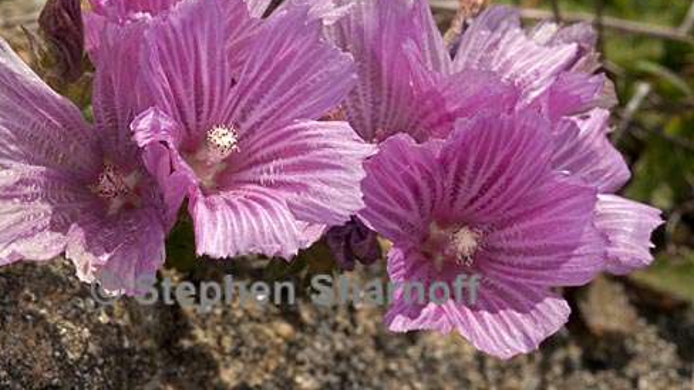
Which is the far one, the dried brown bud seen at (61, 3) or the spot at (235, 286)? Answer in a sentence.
My answer is the spot at (235, 286).

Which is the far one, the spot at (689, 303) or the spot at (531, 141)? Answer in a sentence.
My answer is the spot at (689, 303).

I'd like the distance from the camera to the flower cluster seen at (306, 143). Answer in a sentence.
That's 252 mm.

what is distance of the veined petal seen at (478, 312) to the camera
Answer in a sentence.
That's 258 mm.

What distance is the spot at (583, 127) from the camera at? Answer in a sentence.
That's 275 mm.

